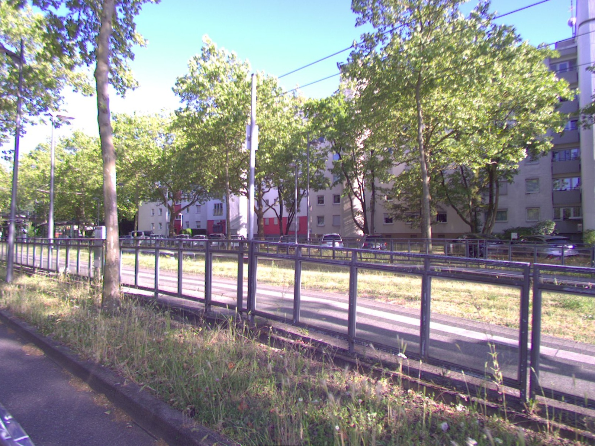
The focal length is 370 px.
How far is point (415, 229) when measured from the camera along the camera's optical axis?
43.5 m

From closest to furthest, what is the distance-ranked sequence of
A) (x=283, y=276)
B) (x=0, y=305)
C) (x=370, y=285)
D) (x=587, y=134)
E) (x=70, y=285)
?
(x=0, y=305) → (x=70, y=285) → (x=370, y=285) → (x=283, y=276) → (x=587, y=134)

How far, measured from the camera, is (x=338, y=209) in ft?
162

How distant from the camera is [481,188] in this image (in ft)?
122

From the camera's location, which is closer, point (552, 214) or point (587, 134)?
point (587, 134)

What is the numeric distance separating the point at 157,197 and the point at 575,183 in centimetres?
4613

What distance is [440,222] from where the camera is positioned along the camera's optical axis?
38627 mm

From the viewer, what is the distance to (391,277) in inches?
468

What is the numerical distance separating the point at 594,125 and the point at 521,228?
32.6 feet

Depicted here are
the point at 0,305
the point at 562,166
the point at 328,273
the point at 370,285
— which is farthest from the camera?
the point at 562,166

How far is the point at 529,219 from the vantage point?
1472 inches

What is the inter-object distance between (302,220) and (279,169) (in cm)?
2705

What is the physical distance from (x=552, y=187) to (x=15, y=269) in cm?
4183

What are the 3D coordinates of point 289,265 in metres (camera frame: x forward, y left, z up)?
(15.49, 0.33, -1.73)

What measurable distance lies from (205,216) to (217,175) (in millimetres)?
31246

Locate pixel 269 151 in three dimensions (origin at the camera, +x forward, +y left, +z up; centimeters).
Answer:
(2794, 214, 523)

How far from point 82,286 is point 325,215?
143 ft

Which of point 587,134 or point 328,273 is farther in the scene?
point 587,134

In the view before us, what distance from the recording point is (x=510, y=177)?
33.4 meters

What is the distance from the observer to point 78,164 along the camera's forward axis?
38.0 meters

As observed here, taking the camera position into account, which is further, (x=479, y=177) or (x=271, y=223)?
(x=271, y=223)

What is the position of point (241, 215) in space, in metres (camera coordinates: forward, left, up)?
(53.68, 8.17, 1.10)

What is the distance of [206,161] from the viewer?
28.2 meters
